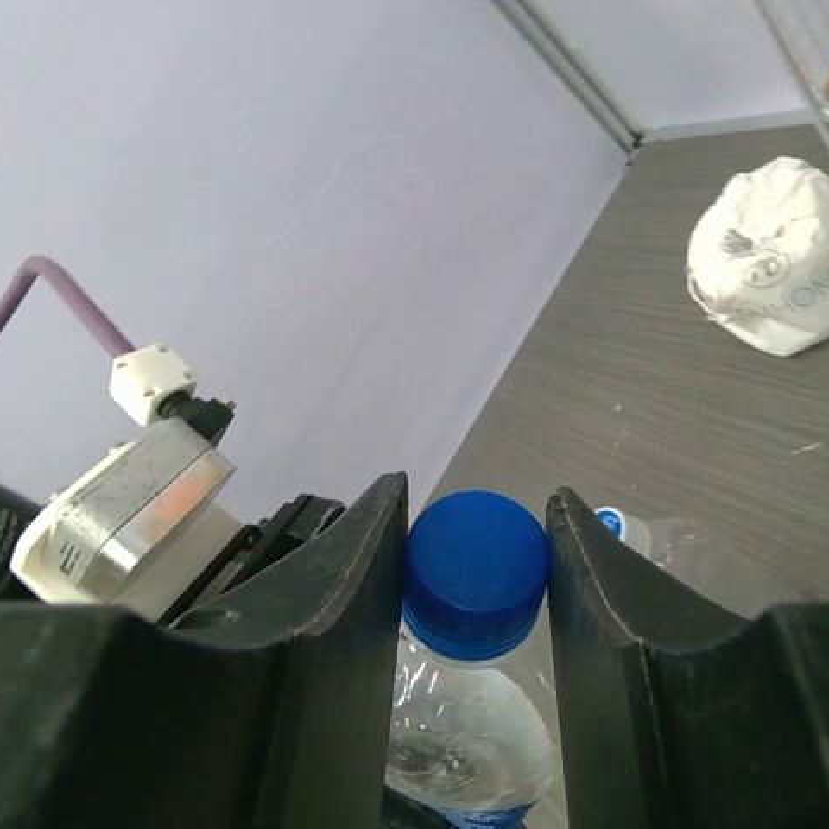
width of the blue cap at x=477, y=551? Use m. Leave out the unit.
0.026

